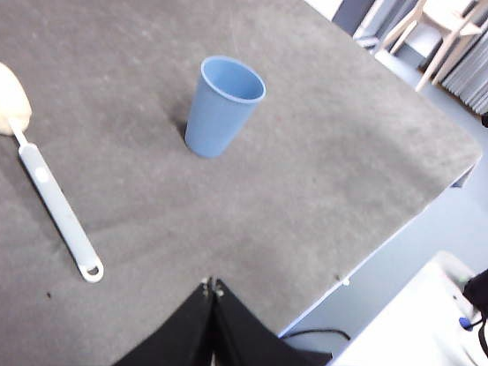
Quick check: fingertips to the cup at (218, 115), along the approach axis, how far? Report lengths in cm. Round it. Still 37 centimetres.
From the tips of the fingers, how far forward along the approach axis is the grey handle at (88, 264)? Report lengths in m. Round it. The grey handle at (88, 264): 0.22 metres.
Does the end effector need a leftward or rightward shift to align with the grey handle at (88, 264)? Confirmed: left.
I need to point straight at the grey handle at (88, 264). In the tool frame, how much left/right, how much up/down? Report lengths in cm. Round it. Move the gripper 11 centimetres left and 10 centimetres down.
